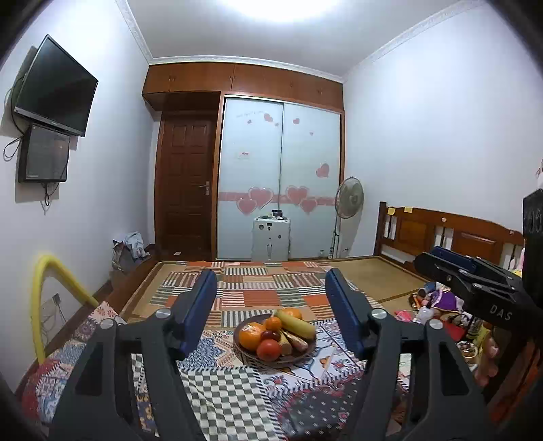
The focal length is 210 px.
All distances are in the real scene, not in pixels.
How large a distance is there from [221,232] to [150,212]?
123.7 centimetres

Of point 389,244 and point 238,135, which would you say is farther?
point 238,135

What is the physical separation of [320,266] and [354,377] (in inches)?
48.31

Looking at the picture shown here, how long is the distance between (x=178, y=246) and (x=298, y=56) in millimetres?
3000

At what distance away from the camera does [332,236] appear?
2.47 meters

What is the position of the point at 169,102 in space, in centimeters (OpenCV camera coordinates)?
(-135.4, -152.7, 218.7)

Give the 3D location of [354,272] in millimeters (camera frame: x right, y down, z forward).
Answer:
(601, 393, 1409)

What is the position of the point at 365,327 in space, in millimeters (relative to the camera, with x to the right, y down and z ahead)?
(39, 45, 72)

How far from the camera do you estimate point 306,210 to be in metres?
2.46

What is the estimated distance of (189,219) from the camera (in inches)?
109.26

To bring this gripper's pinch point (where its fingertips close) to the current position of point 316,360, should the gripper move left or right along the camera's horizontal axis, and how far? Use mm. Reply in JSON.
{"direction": "right", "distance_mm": 97}

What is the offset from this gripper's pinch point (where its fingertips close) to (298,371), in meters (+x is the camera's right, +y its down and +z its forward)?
(0.055, 0.278, 0.211)

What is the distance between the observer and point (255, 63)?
6.689 ft

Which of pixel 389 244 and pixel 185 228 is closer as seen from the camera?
pixel 389 244

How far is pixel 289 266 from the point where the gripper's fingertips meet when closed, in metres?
1.43

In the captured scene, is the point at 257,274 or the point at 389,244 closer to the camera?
the point at 257,274

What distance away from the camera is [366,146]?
6.598 ft

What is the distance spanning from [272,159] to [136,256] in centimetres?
178.4

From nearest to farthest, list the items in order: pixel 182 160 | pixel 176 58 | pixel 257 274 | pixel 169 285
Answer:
pixel 169 285, pixel 257 274, pixel 176 58, pixel 182 160

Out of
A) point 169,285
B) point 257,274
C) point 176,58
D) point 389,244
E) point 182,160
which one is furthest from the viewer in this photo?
point 182,160

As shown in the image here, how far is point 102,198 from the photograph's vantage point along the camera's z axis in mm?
1373

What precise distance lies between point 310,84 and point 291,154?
1.01 meters

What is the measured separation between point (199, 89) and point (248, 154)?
1004 mm

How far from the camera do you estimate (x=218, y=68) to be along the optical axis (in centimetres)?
197.3

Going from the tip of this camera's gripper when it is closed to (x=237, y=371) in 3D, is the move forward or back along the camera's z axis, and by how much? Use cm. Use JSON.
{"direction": "forward", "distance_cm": 20.6}

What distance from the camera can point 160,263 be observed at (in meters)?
1.34

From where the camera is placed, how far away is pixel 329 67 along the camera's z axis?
6.802 ft
